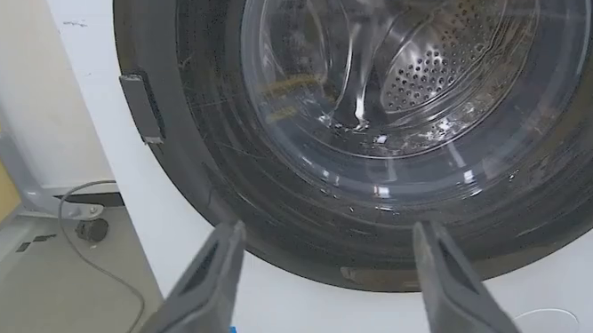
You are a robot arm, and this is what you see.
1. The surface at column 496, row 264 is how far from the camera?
437 millimetres.
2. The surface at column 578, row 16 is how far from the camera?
365 millimetres.
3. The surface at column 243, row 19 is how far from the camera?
389 millimetres.
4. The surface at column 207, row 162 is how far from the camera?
421 millimetres.
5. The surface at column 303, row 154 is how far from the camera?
467 millimetres.
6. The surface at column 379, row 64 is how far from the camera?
436 millimetres.
